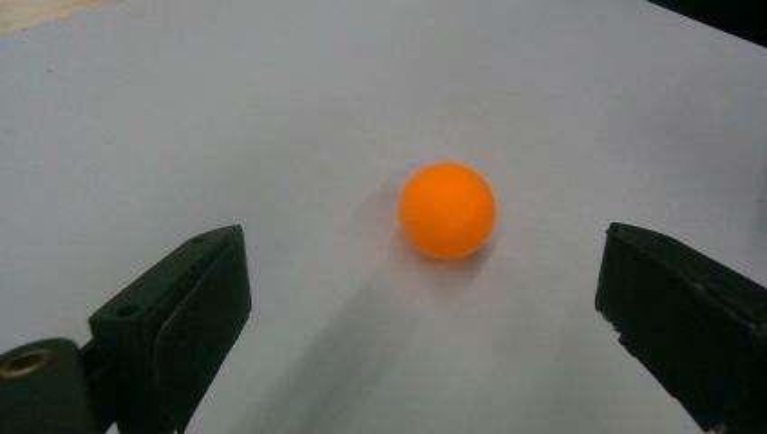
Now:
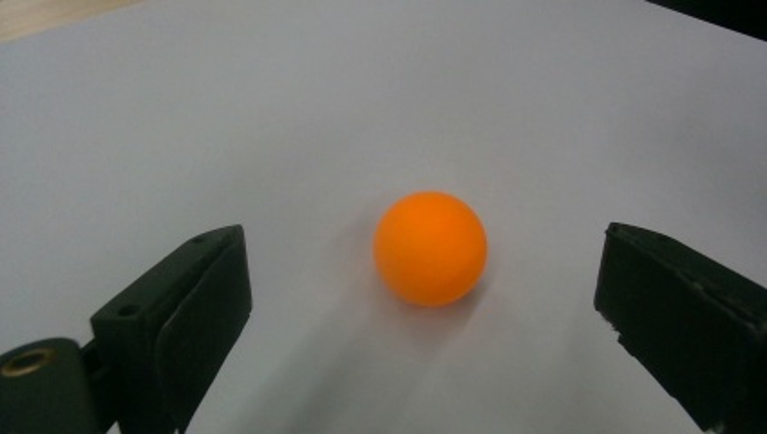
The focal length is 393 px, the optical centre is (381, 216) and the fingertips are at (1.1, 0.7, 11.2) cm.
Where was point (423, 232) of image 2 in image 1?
[443, 196]
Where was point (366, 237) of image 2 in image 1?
[391, 202]
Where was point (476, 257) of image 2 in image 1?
[486, 221]
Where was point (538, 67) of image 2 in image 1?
[540, 62]
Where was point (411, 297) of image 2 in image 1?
[429, 252]
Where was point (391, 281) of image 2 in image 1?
[413, 238]
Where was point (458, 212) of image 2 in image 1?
[472, 181]
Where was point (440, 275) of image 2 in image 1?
[456, 233]
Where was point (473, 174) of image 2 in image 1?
[482, 154]
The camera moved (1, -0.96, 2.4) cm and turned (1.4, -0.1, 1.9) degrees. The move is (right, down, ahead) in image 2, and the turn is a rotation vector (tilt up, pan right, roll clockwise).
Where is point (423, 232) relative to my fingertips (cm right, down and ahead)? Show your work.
In image 1: (443, 196)
Lens distortion: small
With the camera's turn undone = (443, 196) rotated by (-1.4, 0.1, -1.9) degrees = (443, 204)
Parallax in y = 204 - 232 = -28 px
Pixels from centre = 204 - 216 = -12 px
Depth = (focal length * move down - pixels from centre * move ahead) / parallax = (393 * (-0.96) - (-12) * 2.4) / (-28) = (-377.28 - (-28.8)) / (-28) = -348.48 / (-28) = 12.4 cm
Right of the camera = (x - centre x) * depth / focal length = (423 - 381) * 12.4 / 393 = 1.3 cm
Down from the camera = (y - centre y) * depth / focal length = (232 - 216) * 12.4 / 393 = 0.5 cm
From the fingertips = (right, down, depth) - fingertips = (1.3, 0.5, 12.4) - (1.1, 0.7, 11.2) = (0.2, -0.2, 1.2) cm
Is that point where the fingertips would close? maybe
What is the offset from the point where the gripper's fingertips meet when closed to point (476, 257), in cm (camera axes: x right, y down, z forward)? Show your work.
In image 1: (486, 221)
Lens distortion: small
With the camera's turn undone = (486, 221) rotated by (-1.4, 0.1, -1.9) degrees = (487, 227)
Parallax in y = 227 - 257 = -30 px
Pixels from centre = 227 - 216 = 11 px
Depth = (focal length * move down - pixels from centre * move ahead) / parallax = (393 * (-0.96) - 11 * 2.4) / (-30) = (-377.28 - 26.4) / (-30) = -403.68 / (-30) = 13.5 cm
Right of the camera = (x - centre x) * depth / focal length = (476 - 381) * 13.5 / 393 = 3.3 cm
Down from the camera = (y - centre y) * depth / focal length = (257 - 216) * 13.5 / 393 = 1.4 cm
From the fingertips = (right, down, depth) - fingertips = (3.3, 1.4, 13.5) - (1.1, 0.7, 11.2) = (2.2, 0.7, 2.3) cm
Is that point where the fingertips would close? no
